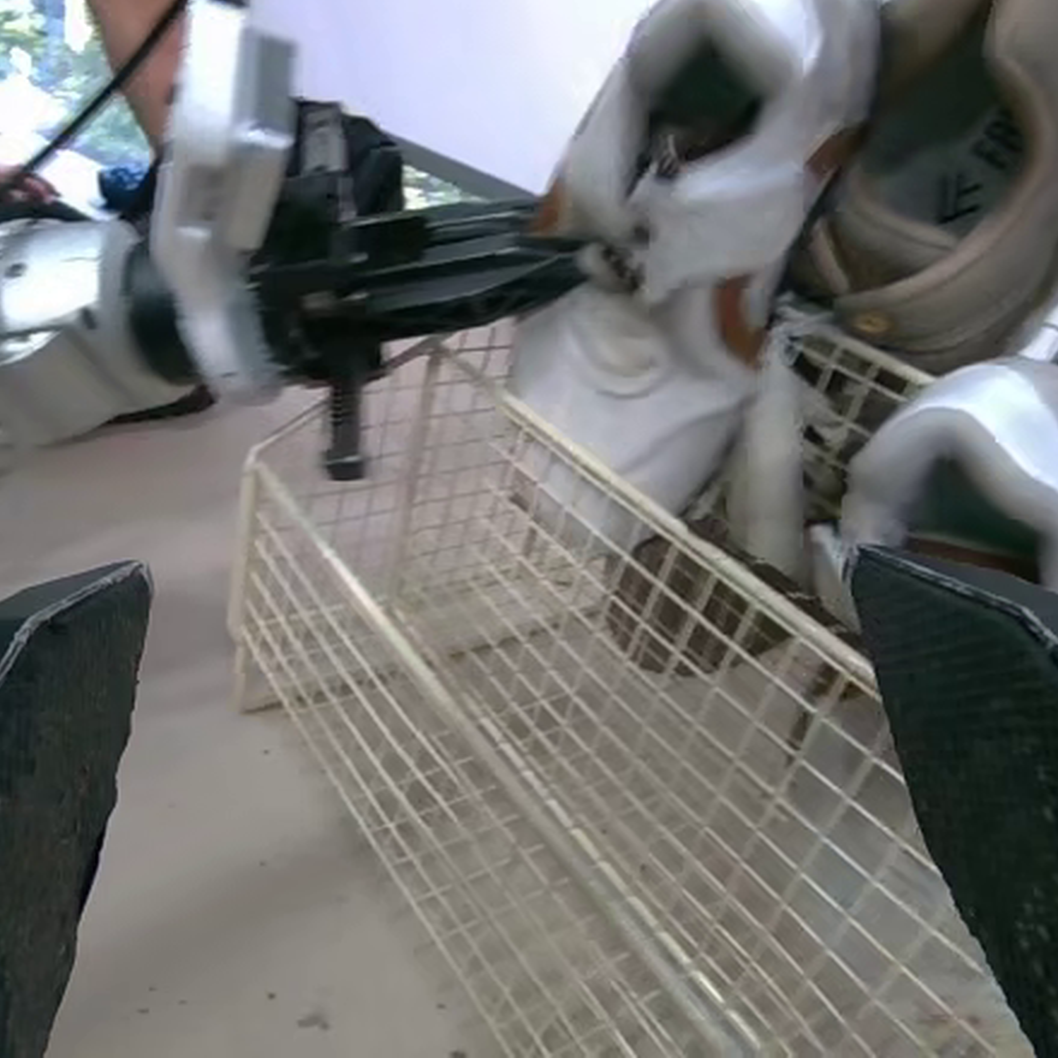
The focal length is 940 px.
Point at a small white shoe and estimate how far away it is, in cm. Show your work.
Pixel: (715, 133)
Opposite edges: (565, 153), (790, 244)
Apparent span = √((790 - 565)² + (244 - 153)²) = 243 px
Real span ≈ 6.2 cm
Depth = focal length · real span / apparent span = 940 · 6.2 / 243 = 24.0 cm
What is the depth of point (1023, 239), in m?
0.235
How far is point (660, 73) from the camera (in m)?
0.222
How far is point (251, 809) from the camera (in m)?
0.298
